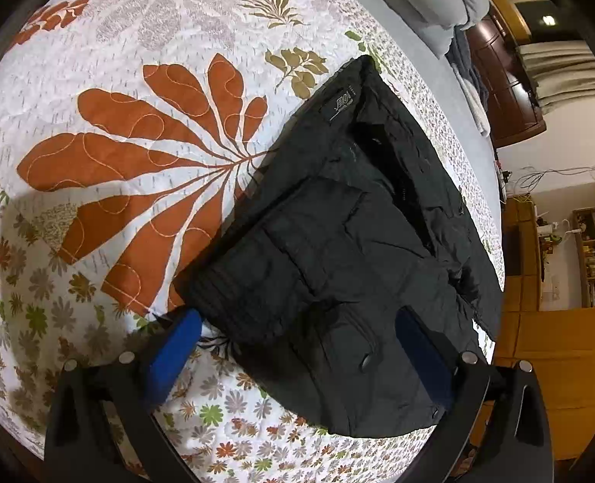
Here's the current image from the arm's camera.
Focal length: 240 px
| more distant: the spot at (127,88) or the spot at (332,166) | The spot at (332,166) |
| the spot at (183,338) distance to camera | 8.4 cm |
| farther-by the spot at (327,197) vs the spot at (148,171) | 5.2 cm |
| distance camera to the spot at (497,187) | 94.9 cm |
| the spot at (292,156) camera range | 13.5 cm |
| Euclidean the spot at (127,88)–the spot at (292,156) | 10.9 cm |
